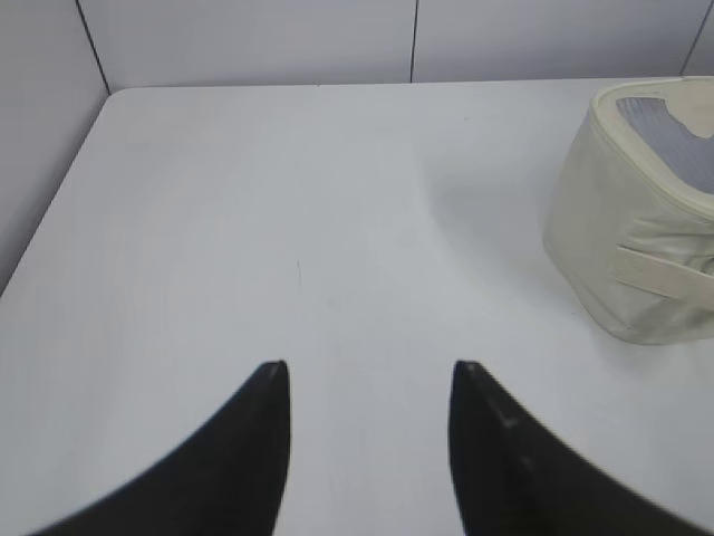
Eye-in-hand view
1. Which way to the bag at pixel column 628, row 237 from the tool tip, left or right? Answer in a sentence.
Relative to the gripper, the bag at pixel column 628, row 237 is on the right.
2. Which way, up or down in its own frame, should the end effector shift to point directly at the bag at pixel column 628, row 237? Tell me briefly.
Shift down.
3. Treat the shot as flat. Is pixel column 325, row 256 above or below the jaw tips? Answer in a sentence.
In the shot, pixel column 325, row 256 is above the jaw tips.
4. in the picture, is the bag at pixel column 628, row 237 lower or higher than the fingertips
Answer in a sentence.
The bag at pixel column 628, row 237 is higher in the picture.
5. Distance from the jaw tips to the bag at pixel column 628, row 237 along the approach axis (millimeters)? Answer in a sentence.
Measured along the approach axis, the fingertips are short of the bag at pixel column 628, row 237 by 251 millimeters.
